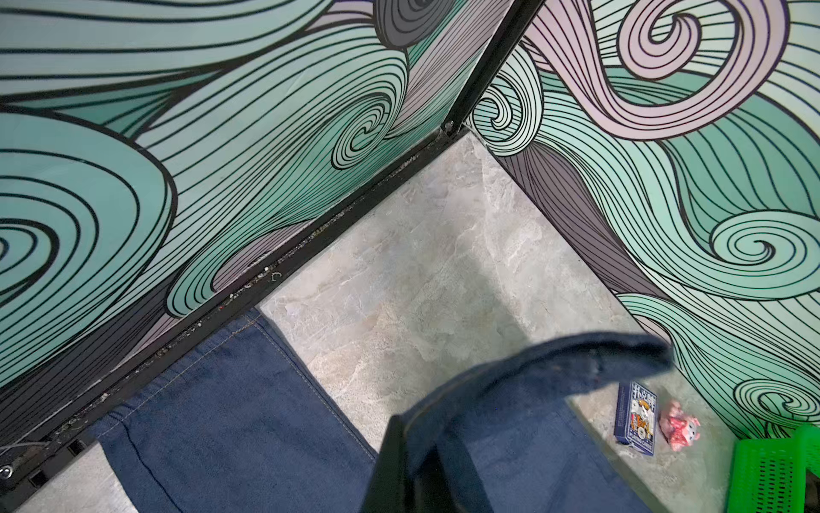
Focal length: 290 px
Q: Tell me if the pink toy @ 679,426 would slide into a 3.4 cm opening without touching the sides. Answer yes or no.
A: no
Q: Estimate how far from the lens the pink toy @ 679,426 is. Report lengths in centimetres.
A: Estimated at 44.7 cm.
